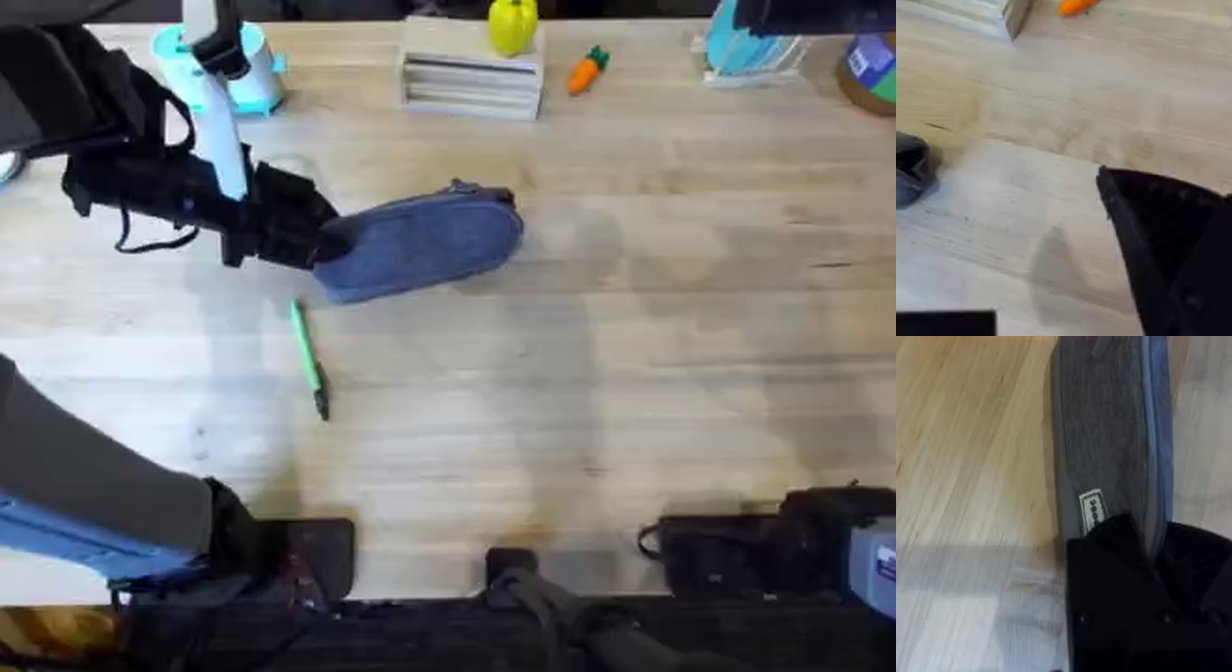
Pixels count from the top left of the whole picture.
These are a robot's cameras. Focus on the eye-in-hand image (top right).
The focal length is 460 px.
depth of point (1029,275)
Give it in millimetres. 475 mm.
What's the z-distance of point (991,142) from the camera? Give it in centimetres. 51.0 cm.
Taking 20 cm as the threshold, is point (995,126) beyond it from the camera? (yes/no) Yes.
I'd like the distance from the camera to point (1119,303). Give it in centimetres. 46.5 cm.
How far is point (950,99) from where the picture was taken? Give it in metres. 0.526 m.
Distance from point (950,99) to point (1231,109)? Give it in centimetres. 30.3 cm.
